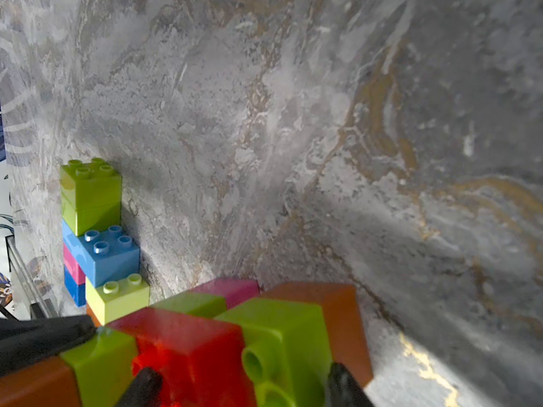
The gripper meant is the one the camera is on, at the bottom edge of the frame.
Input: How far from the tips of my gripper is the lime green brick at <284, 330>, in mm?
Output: Around 26 millimetres, I'd say.
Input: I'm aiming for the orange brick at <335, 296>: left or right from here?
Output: Pretty sure it's right.
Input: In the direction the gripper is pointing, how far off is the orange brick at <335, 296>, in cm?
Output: The orange brick at <335, 296> is 1.3 centimetres ahead.
